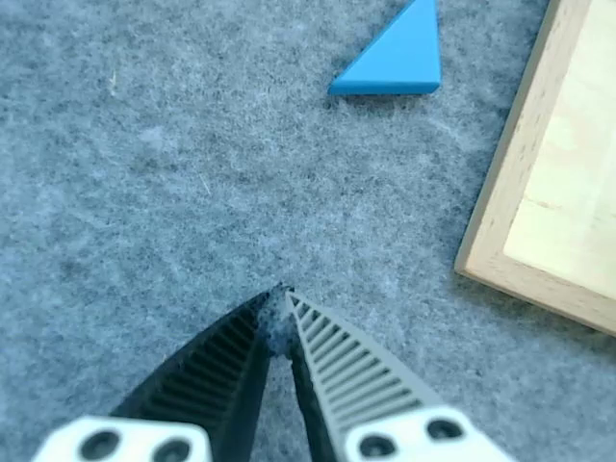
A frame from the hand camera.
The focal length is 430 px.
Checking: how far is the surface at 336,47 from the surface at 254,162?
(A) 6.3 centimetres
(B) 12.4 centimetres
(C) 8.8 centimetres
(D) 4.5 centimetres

D

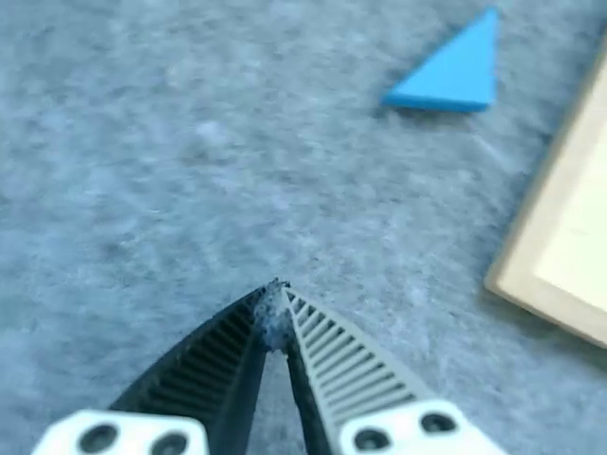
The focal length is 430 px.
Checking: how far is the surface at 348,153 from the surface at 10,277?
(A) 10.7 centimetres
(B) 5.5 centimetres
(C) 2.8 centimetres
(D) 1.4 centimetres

A

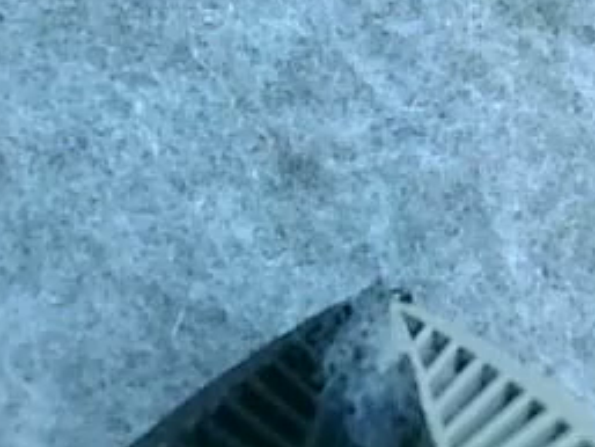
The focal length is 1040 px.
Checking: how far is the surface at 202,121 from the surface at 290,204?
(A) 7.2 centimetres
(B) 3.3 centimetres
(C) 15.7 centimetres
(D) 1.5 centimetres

D

